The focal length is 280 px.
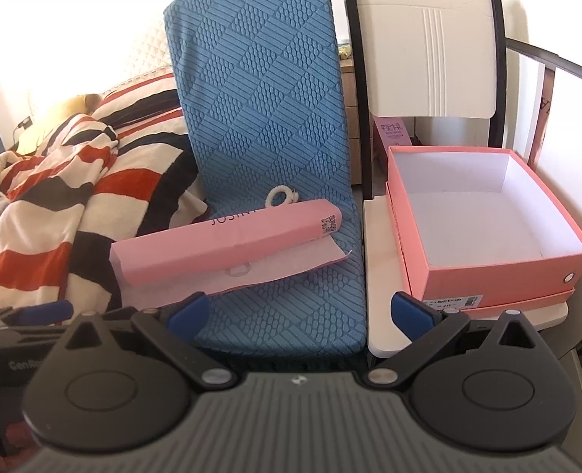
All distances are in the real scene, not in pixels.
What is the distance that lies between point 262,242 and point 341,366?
224 mm

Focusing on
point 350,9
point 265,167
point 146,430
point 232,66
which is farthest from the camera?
point 265,167

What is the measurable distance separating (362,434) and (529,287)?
38.2cm

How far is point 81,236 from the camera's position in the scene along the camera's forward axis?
1.276ft

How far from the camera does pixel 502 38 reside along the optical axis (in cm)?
30.7

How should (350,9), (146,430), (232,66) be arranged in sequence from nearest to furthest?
(146,430) → (350,9) → (232,66)

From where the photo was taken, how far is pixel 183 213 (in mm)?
580

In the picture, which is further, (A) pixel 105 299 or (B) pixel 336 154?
(B) pixel 336 154

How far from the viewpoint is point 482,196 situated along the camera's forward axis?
0.51 metres

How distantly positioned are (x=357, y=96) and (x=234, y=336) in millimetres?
453

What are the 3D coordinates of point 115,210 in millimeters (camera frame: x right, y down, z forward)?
(-321, -45, 441)

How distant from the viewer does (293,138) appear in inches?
20.68

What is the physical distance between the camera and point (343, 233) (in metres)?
0.52

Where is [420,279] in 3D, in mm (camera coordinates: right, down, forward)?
(156, 53, 312)

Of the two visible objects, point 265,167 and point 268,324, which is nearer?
point 268,324

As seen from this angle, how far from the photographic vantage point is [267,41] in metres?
0.42

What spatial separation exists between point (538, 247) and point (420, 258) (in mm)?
332

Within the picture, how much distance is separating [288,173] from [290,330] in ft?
1.05

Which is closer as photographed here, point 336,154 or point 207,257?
point 207,257

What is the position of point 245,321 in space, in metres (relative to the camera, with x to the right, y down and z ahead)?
(-0.072, 0.135, 0.429)

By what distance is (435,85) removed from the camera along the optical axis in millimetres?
407

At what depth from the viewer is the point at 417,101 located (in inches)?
17.17

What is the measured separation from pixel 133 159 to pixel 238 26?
1.207 ft
